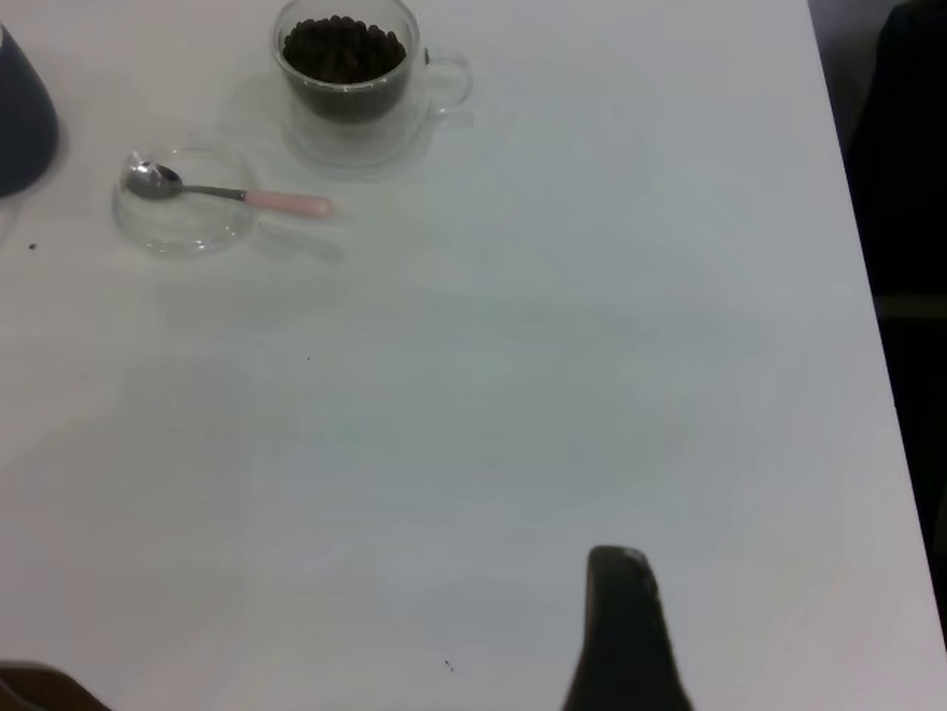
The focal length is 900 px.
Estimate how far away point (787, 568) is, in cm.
47.2
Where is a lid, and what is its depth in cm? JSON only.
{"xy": [185, 225], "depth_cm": 55.1}
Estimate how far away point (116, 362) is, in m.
0.507
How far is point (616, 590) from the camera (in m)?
0.108
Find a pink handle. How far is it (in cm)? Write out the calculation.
Pixel: (311, 206)
Endpoints: (244, 199), (331, 208)
Apparent size = √((331 - 244)² + (208 - 199)²) = 87 px
Real size ≈ 5.4 cm
Distance from the camera = focal length × real size / apparent size = 900 × 5.4 / 87 = 55.9 cm
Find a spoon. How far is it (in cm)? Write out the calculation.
Pixel: (153, 181)
Endpoints: (126, 175), (325, 216)
Apparent size = √((325 - 126)² + (216 - 175)²) = 203 px
Real size ≈ 12.6 cm
Distance from the camera = focal length × real size / apparent size = 900 × 12.6 / 203 = 55.9 cm
